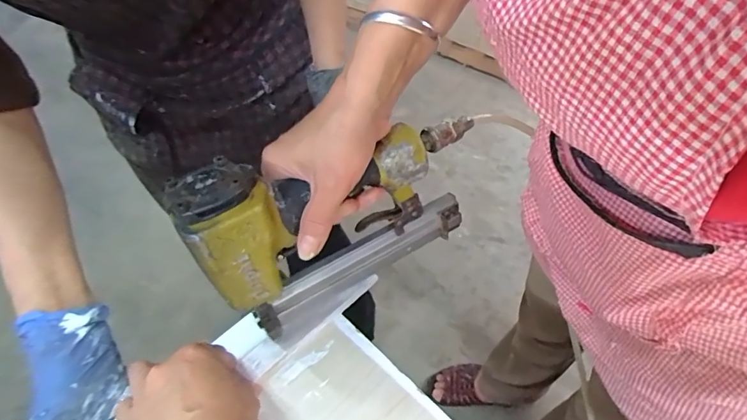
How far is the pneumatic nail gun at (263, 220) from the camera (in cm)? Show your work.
Endpoints: (206, 278), (471, 117)
True span ≈ 25.8 cm
Apparent span = √((471 − 206)² + (278 − 117)²) = 310 px
Focal length ≈ 450 px
Depth = focal length × true span / apparent span = 450 × 25.8 / 310 = 37.5 cm
